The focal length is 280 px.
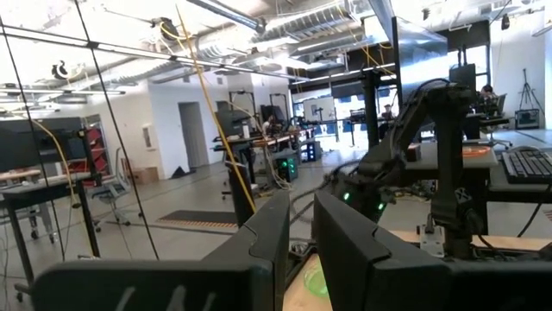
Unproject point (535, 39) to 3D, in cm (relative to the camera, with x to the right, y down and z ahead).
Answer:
(427.2, -198.1, 460.3)

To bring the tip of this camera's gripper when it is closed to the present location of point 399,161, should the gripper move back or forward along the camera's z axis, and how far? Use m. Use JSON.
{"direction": "forward", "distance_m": 0.409}

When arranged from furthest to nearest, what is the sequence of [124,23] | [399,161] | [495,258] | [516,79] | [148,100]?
[148,100] > [516,79] > [124,23] > [495,258] > [399,161]

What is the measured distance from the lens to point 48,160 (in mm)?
2267

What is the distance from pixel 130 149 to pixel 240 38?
3.427 m

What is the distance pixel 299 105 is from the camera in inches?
231.01

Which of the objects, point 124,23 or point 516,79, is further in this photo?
point 516,79

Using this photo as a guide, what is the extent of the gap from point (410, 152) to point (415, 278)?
4.076ft

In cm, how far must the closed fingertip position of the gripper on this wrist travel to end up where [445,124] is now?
61.3

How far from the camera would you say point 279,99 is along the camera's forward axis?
596.1 cm

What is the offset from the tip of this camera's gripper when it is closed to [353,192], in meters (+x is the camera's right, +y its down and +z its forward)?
(0.119, 0.039, 0.371)

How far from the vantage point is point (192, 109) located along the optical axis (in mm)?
6277

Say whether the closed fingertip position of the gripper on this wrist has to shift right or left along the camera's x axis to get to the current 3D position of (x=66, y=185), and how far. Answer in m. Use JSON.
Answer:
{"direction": "left", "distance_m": 1.738}

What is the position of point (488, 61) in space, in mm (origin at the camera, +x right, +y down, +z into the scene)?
(3700, -1701, 4856)

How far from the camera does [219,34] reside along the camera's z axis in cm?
473.6

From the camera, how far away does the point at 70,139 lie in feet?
7.961

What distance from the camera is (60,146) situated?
235.3 cm

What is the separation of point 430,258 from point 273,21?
15.615ft

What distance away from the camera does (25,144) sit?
6.989ft

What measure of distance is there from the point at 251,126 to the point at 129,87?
292.1cm

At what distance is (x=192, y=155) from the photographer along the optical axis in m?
6.347

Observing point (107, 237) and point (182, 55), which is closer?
point (107, 237)

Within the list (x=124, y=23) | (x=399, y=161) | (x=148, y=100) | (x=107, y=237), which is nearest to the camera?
(x=399, y=161)

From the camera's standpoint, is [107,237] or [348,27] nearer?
[107,237]

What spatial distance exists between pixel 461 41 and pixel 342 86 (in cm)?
218.4

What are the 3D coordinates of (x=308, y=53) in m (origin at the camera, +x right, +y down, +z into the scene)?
(0.577, -2.018, 5.341)

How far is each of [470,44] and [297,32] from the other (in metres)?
3.144
